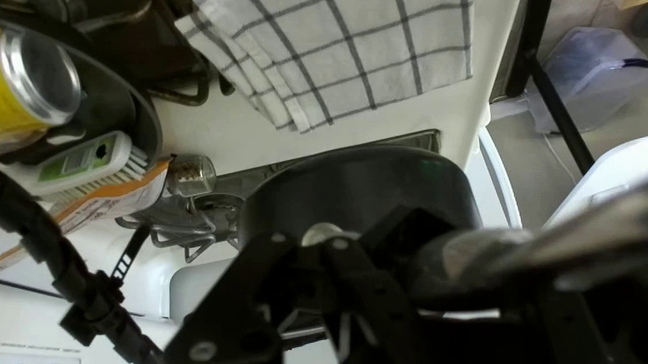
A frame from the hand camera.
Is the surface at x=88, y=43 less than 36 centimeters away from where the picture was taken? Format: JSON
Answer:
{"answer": true}
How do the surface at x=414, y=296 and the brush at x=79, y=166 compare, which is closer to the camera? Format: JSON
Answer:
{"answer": "surface at x=414, y=296"}
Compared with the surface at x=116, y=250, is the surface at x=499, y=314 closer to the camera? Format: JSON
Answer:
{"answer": true}
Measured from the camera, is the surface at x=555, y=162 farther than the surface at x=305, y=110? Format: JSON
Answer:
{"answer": true}
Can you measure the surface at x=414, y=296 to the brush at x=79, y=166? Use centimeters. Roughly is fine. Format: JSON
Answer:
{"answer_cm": 31}
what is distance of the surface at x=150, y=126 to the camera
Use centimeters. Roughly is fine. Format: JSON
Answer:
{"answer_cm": 31}
